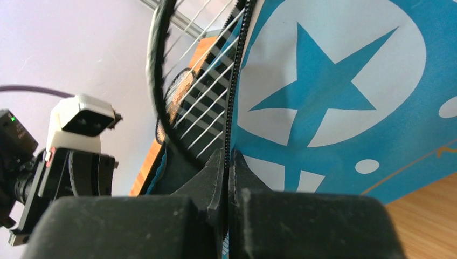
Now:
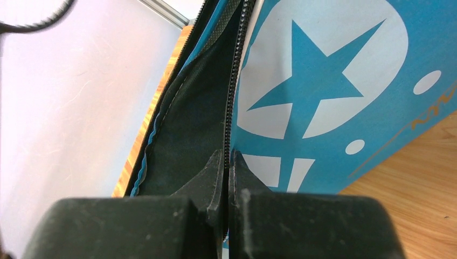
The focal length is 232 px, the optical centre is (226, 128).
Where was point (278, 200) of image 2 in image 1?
on the gripper
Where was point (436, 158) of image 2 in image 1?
out of view
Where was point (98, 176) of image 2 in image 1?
hidden
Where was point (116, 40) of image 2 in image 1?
[134, 52]
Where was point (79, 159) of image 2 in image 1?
hidden
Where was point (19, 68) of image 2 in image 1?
[41, 79]
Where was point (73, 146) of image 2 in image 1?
hidden
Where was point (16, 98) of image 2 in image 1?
[37, 108]
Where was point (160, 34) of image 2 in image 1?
[177, 46]
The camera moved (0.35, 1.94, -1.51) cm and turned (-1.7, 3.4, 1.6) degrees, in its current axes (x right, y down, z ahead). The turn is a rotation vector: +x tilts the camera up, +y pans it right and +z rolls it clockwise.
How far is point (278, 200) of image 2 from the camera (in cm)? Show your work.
In image 1: it moves with the camera, so can't triangulate
Depth ≈ 3.4 cm
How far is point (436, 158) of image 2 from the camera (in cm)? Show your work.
In image 1: out of view, so can't triangulate
Depth ≈ 19.0 cm
